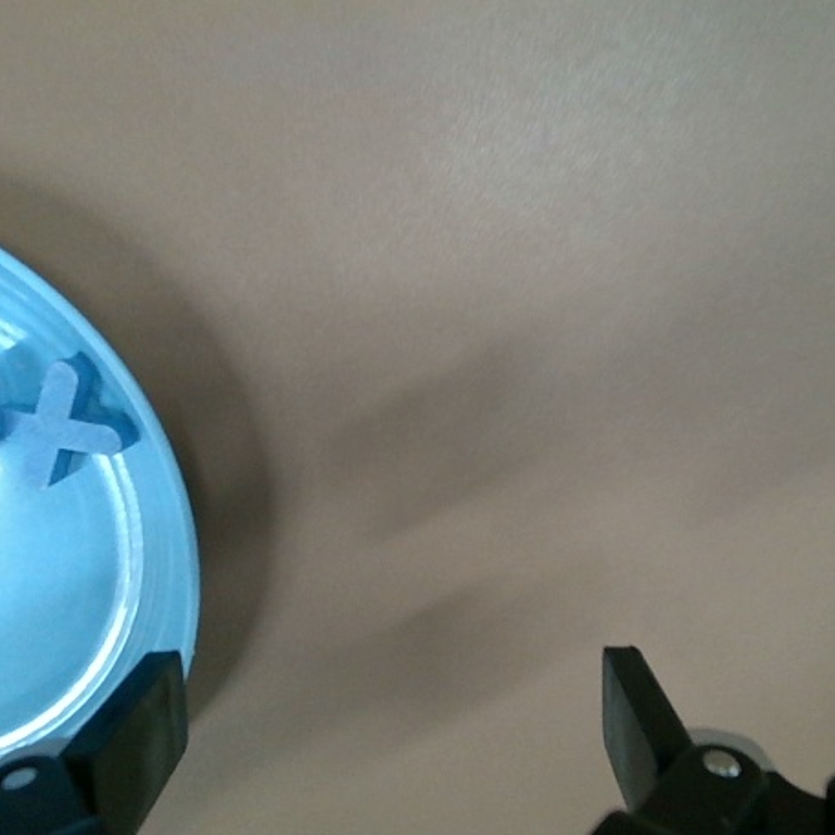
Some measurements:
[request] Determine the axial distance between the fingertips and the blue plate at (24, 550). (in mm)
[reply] About 44 mm
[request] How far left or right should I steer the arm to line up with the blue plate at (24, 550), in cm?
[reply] Left: 11.1 cm
